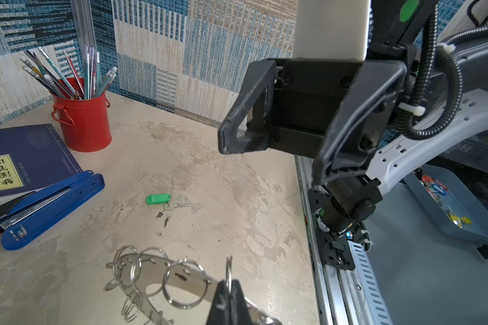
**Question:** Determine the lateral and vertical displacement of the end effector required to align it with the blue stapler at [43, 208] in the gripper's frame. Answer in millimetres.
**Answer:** 278 millimetres to the left and 97 millimetres down.

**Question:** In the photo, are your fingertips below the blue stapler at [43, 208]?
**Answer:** Yes.

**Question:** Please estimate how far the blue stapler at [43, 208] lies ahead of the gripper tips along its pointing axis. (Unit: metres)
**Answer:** 0.196 metres.

